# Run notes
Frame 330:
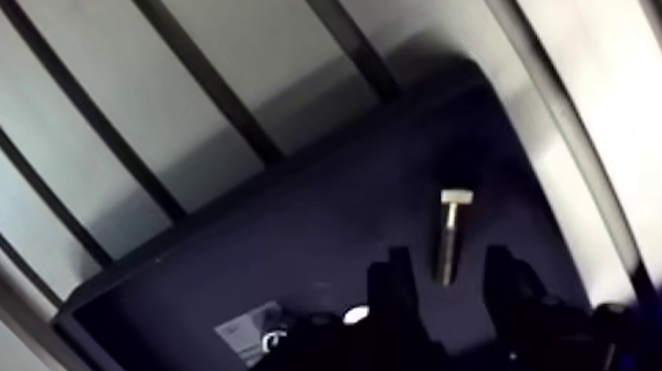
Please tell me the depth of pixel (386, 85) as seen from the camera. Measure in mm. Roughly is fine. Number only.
186
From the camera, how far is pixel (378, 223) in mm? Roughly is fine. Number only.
198
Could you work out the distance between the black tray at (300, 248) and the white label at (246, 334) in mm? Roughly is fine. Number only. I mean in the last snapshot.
54
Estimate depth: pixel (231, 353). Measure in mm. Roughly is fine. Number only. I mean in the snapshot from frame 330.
236
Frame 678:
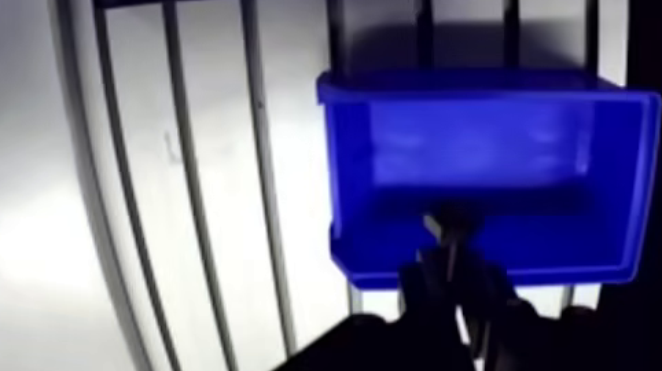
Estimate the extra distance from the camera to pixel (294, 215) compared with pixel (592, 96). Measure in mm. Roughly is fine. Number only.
118
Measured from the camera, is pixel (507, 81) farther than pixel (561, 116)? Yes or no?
No
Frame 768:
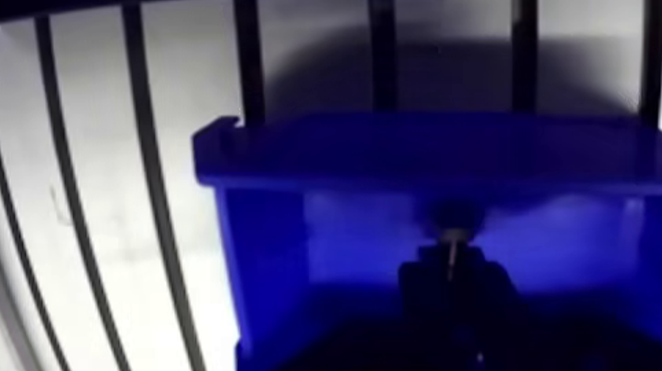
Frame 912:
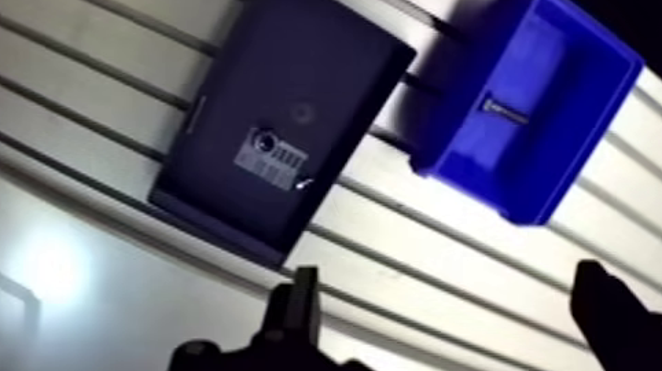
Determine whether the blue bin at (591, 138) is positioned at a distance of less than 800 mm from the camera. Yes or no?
Yes
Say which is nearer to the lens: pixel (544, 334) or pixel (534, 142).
pixel (534, 142)
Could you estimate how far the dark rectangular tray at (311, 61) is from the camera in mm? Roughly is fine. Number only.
399
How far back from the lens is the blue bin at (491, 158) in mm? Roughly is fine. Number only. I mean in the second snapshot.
308
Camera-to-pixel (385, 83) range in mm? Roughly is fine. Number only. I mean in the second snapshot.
253
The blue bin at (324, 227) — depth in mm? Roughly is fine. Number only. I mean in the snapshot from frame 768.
210
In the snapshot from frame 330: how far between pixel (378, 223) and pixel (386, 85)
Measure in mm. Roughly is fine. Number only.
51
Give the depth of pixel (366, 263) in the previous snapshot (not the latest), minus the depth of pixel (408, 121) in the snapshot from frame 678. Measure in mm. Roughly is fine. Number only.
-92
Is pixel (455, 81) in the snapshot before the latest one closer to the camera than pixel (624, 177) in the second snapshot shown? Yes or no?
Yes
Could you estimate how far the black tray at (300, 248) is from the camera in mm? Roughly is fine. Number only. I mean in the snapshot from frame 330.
206
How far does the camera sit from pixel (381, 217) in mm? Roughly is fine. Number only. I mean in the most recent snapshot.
451
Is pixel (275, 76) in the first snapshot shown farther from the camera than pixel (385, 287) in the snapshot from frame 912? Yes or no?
No
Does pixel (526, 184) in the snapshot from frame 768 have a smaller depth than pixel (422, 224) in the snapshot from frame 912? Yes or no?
Yes
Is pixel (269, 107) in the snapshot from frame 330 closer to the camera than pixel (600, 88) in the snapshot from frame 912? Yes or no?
Yes
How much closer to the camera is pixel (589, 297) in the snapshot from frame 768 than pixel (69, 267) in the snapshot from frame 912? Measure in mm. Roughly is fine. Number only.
253
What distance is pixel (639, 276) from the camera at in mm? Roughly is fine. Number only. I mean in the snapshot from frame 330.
211
